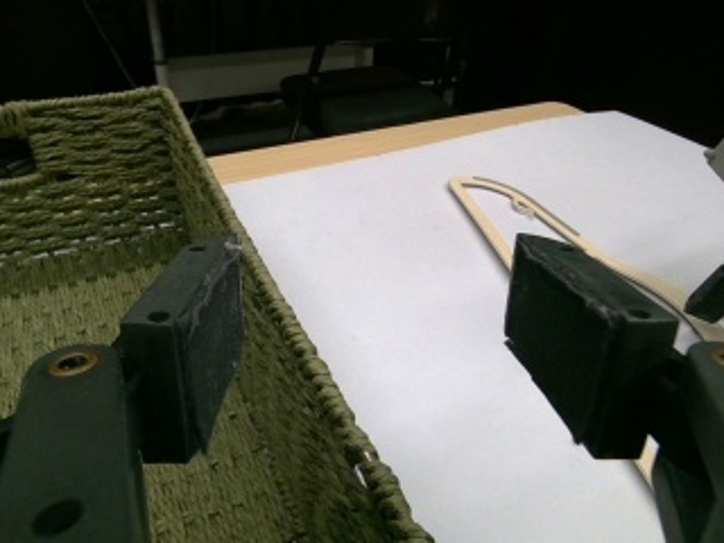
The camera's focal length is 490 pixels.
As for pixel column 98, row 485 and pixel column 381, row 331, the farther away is pixel column 381, row 331.
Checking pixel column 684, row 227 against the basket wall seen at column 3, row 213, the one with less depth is the basket wall seen at column 3, row 213.
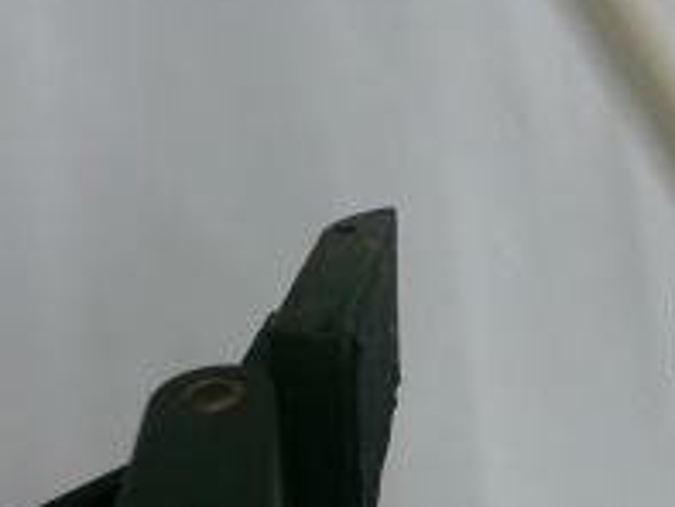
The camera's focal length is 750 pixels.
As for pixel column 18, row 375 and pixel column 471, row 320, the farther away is pixel column 471, row 320.
